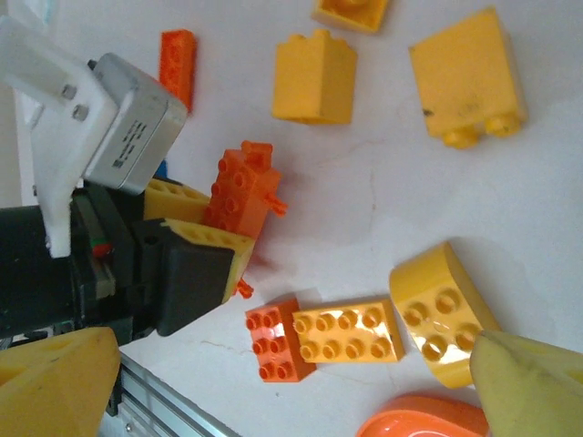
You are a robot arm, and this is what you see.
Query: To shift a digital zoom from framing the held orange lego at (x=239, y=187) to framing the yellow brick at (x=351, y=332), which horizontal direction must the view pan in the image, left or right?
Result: right
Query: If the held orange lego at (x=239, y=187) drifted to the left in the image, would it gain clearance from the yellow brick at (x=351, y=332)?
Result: yes
